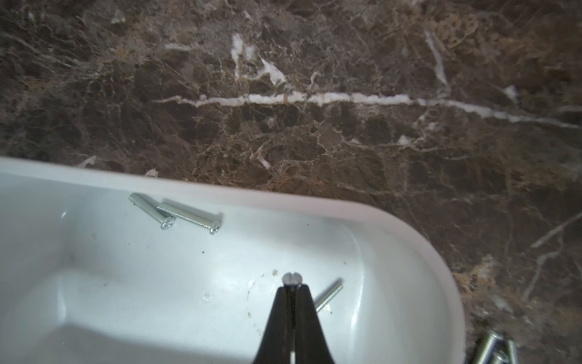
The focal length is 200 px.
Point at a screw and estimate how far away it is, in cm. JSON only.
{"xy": [213, 225], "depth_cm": 14.1}
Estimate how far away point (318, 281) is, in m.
0.141
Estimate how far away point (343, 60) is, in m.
0.134
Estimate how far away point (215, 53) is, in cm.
13.8
